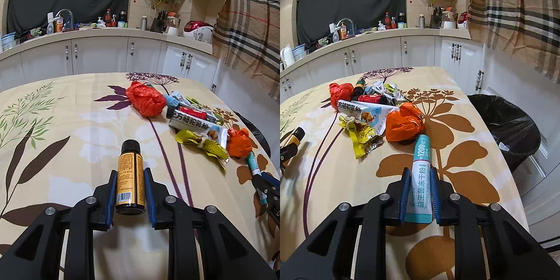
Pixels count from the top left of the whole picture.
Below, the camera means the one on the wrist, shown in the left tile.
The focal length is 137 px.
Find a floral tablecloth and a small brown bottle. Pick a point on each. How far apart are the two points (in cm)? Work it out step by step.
Floral tablecloth: pixel (50, 146), depth ≈ 15.9 cm
Small brown bottle: pixel (130, 158), depth ≈ 11.9 cm
Difference in the image plane ≈ 10.5 cm
Depth difference = 15.9 − 11.9 = 4.0 cm
Straight-line distance = √(difference in the image plane² + depth difference²) = √(10.5² + 4.0²) = 11.2 cm
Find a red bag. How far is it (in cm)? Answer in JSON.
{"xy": [146, 99], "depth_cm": 20.0}
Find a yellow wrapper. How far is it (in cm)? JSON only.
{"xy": [202, 144], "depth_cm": 16.4}
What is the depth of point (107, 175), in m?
0.141
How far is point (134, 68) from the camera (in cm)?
105.8
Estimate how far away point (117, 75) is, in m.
0.369
